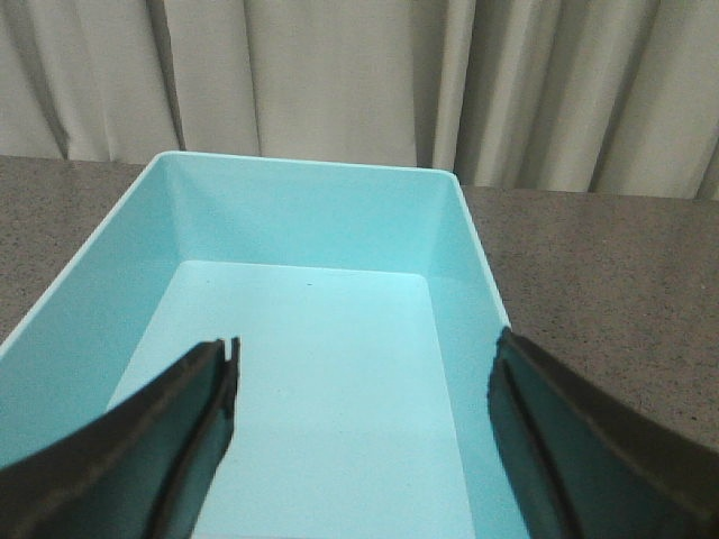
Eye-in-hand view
From the camera's viewpoint, is the surface at (671, 240) closer in than the surface at (201, 243)? Reply YES or NO.
Answer:
NO
How distant is the surface at (396, 98) from the surface at (85, 163) (inches)? Round it.
Answer:
14 inches
Give me the range from the camera to the surface at (85, 163). Measure in inches. Round it.
Answer:
25 inches
Find the depth of the surface at (91, 168). Measure in inches. Round it.
Answer:
25 inches
Tell me the distance between the camera and the surface at (612, 509). Measure in inches. Round it.
Answer:
3 inches
Q: distance between the surface at (369, 67) and the surface at (91, 168) (inches)? Round it.
Answer:
13 inches
If I'm looking through this camera, how far away is the surface at (369, 67) (inches)? Round it.
Answer:
23 inches
how far apart the surface at (201, 243) and the surface at (612, 509)
Measure in inches. Round it.
Answer:
17 inches
